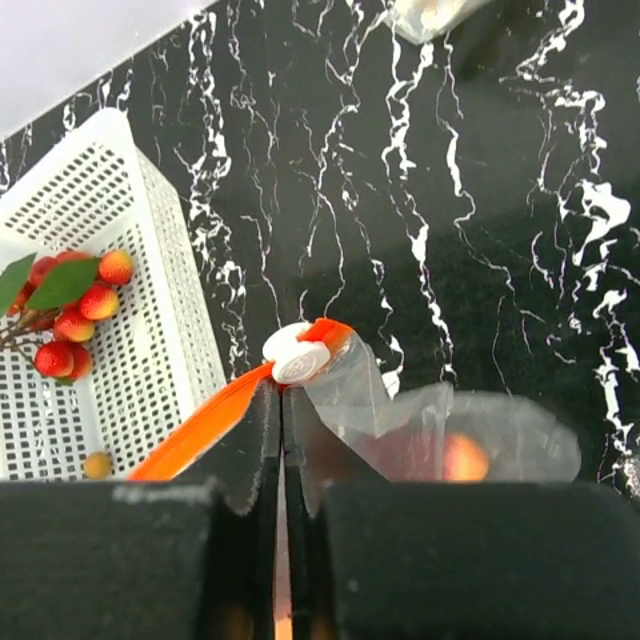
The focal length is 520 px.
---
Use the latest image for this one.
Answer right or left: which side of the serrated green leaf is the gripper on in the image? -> Right.
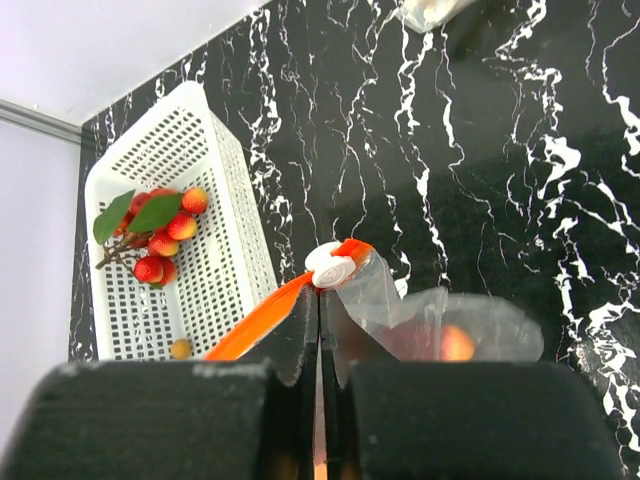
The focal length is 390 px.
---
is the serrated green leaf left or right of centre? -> Left.
